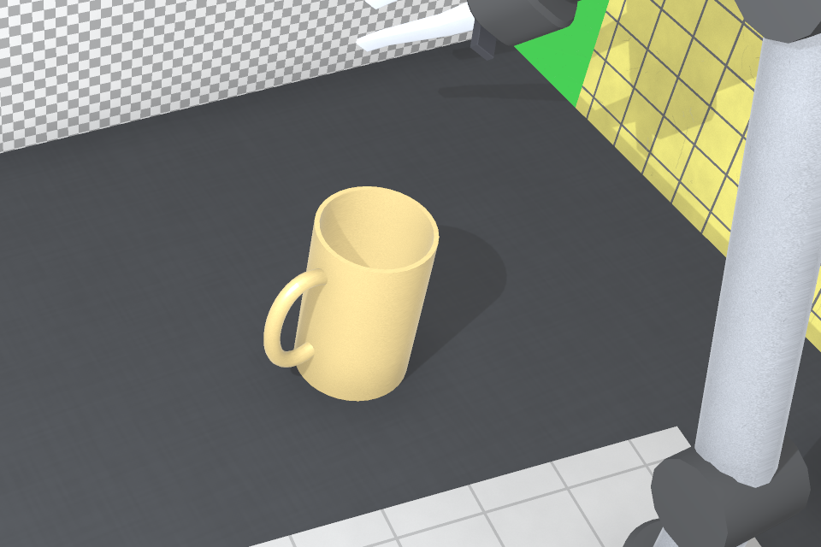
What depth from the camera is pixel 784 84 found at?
1.911ft

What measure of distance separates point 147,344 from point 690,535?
36.1 centimetres

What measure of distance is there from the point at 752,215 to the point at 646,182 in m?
0.455

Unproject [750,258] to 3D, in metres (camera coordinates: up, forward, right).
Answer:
(0.007, 0.630, 0.155)

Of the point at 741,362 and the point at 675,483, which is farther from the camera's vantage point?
the point at 675,483

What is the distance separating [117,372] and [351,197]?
0.181m

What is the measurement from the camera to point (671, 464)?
70.8 cm

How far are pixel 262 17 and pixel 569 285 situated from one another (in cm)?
30.2

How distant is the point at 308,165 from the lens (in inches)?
40.16

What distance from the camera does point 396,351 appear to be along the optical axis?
33.34 inches

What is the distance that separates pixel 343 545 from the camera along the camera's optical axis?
787mm

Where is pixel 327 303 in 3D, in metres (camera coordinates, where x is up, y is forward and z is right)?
(-0.018, 0.817, -0.049)

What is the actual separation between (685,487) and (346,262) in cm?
22.8

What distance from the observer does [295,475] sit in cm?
81.9

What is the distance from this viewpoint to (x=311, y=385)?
87.0cm

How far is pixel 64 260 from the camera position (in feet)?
2.990

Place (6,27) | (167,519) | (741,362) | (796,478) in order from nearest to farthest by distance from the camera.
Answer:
1. (741,362)
2. (796,478)
3. (167,519)
4. (6,27)

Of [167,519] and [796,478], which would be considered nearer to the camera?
[796,478]

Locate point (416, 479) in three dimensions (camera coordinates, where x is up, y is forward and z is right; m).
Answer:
(-0.124, 0.832, 0.004)

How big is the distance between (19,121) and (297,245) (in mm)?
214

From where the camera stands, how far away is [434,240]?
814 mm

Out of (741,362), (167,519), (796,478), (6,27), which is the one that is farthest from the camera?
(6,27)
